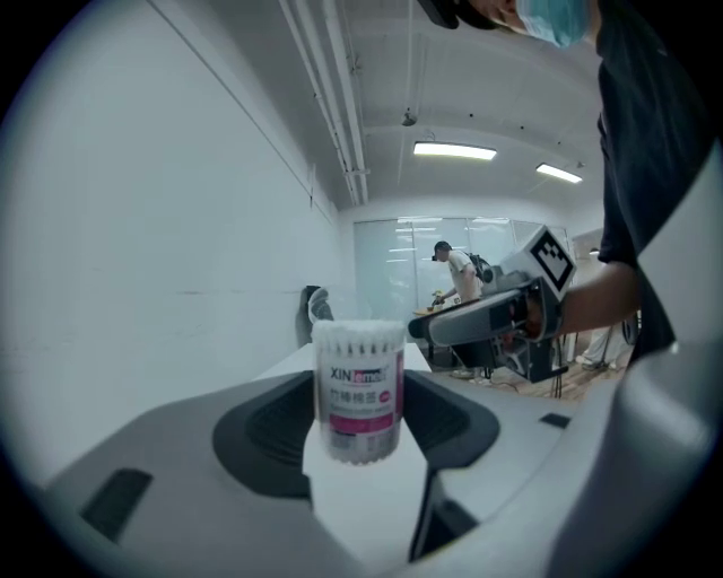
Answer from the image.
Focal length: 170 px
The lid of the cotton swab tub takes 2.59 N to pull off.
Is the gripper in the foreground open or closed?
Partly open, around an object
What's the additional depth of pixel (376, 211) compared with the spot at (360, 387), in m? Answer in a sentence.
Pixel (376, 211) sits 2.94 meters further back.
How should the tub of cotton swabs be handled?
Grip it gently around the sides and keep it upright so the thin plastic isn't crushed and the swabs don't spill.
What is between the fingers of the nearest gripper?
It has a clear plastic tub of cotton swabs with a pink and white label between its fingers.
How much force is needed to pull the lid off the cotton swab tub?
It takes 2.59 N to pull the lid off.
